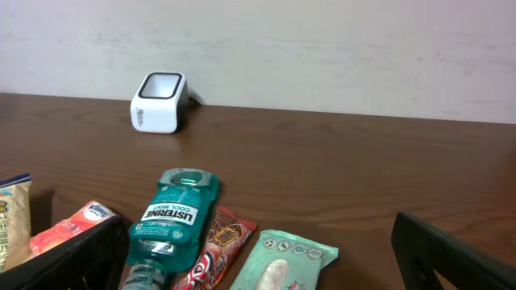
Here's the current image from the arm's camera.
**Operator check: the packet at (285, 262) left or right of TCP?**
right

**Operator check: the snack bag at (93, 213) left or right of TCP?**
left

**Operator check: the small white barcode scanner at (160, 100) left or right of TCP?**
left

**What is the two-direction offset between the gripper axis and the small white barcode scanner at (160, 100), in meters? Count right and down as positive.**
(-0.177, 0.054)

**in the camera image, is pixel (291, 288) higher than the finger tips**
no

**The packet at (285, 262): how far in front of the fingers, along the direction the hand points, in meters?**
0.094

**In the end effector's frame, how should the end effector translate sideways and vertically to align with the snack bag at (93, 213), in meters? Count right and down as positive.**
(-0.176, 0.115)

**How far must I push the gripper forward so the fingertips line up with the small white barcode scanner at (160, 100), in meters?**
0.394

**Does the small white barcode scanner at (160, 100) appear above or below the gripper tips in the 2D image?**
above

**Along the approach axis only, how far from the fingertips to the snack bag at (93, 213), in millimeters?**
151

